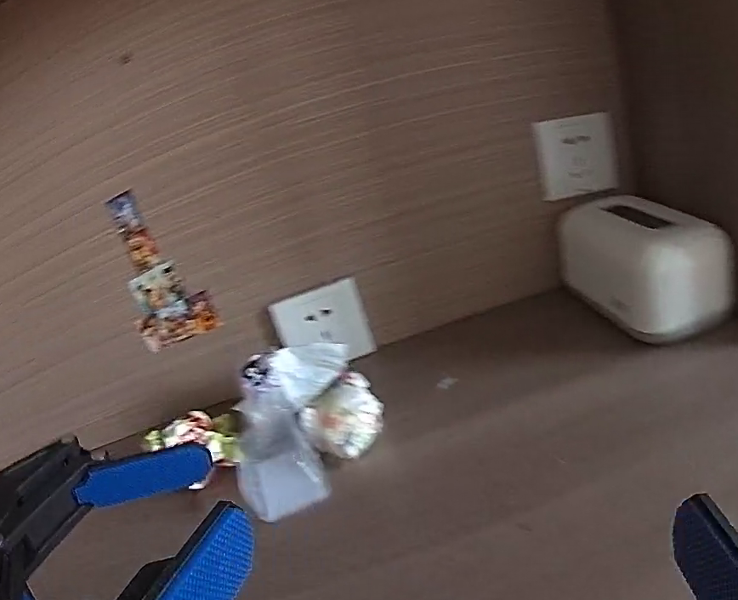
Input: Say which is more distant from the camera: the surface at <164, 197> or the surface at <297, 477>.
Output: My answer is the surface at <164, 197>.
Input: Along the viewing direction, how far away is the surface at <698, 69>?
Output: That's 35.6 cm.
Input: The surface at <324, 548> and the surface at <205, 482>: which one is nearer to the camera?
Output: It looks like the surface at <324, 548> is nearer.
Input: Which has the lower depth value, the surface at <74, 75> or the surface at <540, 294>?
Output: The surface at <74, 75>, it seems.
Input: What's the spatial distance between the surface at <540, 294> and the surface at <324, 548>?
Output: That's roughly 36.9 cm.
